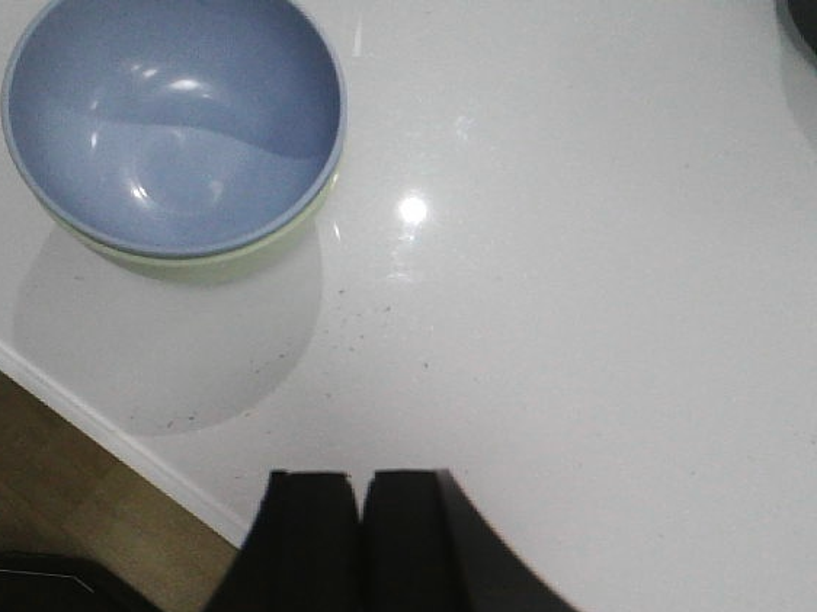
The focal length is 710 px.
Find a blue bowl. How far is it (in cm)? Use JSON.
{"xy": [175, 127], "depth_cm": 34.5}
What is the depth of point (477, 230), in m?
0.357
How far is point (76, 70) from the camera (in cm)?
31.4
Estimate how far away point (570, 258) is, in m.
0.352
